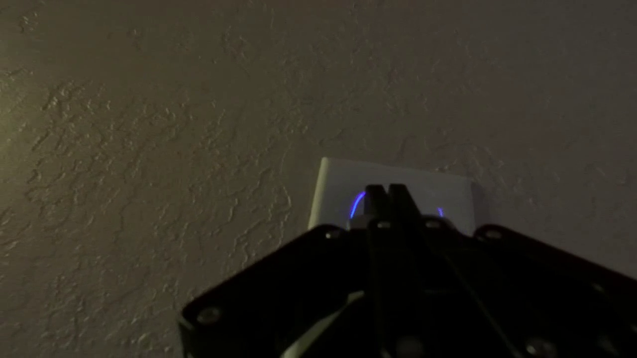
**Question:** Find the plate and give the pixel. Return JSON.
**Answer:** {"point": [428, 186]}

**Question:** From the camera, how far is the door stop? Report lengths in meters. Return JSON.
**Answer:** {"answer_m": null}

